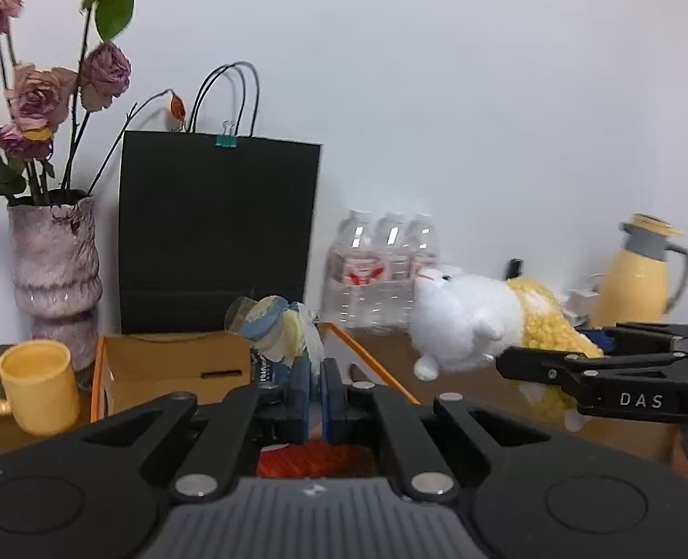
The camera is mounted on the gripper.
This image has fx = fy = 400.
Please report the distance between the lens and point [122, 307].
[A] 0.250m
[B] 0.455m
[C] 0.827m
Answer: B
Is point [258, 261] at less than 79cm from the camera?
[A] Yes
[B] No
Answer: A
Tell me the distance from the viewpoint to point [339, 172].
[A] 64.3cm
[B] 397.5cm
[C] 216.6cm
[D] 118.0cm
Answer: A
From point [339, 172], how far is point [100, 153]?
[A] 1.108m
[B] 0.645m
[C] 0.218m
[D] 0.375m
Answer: D
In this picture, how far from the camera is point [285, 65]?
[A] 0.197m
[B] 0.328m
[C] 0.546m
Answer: C
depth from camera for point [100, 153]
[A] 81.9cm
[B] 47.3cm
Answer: B
